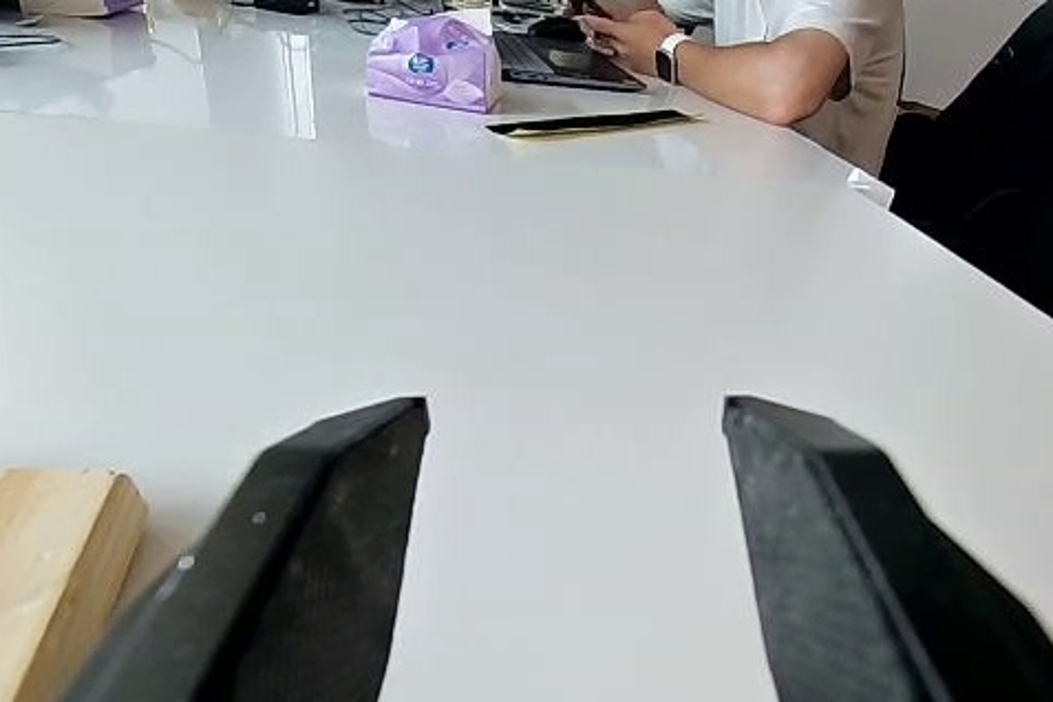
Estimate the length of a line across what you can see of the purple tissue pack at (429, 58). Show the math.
Physical size ~ 12.1 cm
Edges: (368, 51), (497, 67)
Size in pixels = sqrt((497 - 368)**2 + (67 - 51)**2) = 130 px
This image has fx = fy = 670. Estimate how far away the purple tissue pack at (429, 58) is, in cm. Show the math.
Depth = focal length * physical size / size in pixels = 670 * 12.1 / 130 = 62.4 cm
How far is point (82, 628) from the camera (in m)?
0.151
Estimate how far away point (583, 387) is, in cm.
27.6
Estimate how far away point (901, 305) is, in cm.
38.6
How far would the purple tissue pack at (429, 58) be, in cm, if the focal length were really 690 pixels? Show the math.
Depth = focal length * physical size / size in pixels = 690 * 12.1 / 130 = 64.2 cm
